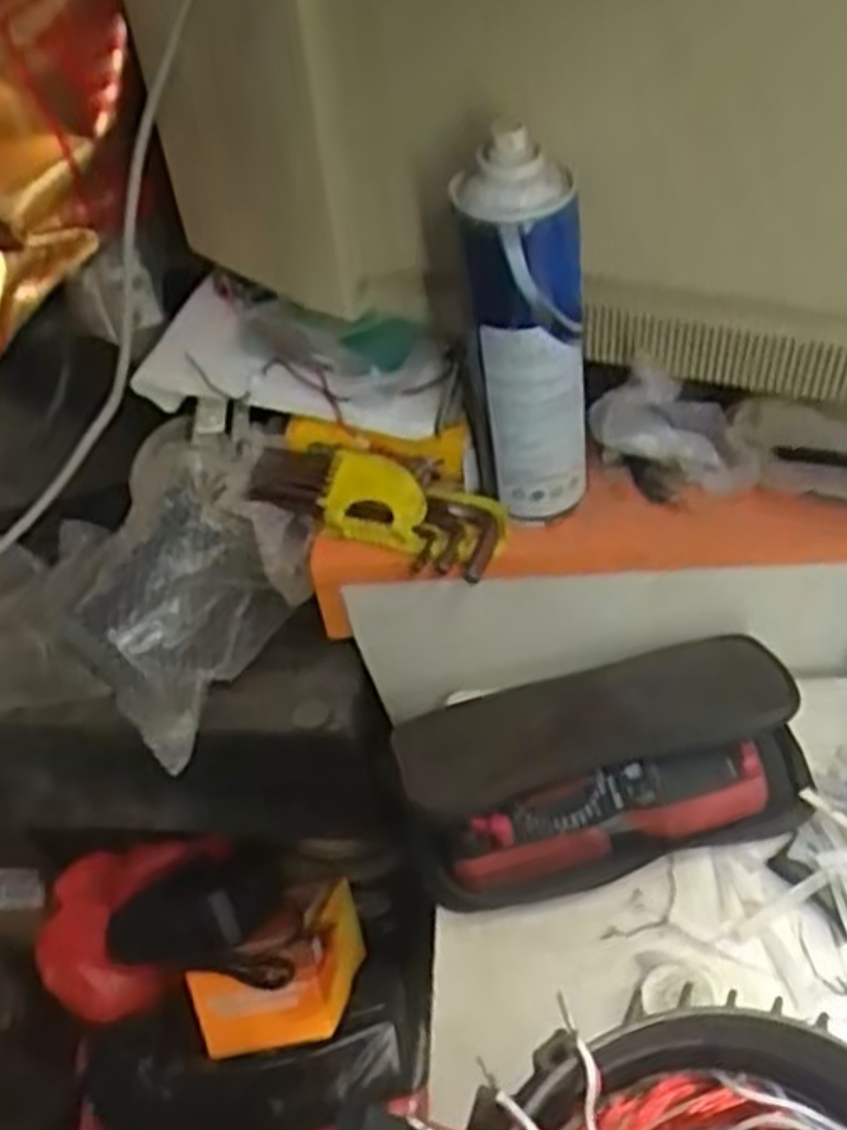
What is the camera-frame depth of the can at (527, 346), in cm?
58.3
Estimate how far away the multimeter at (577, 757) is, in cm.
63.1
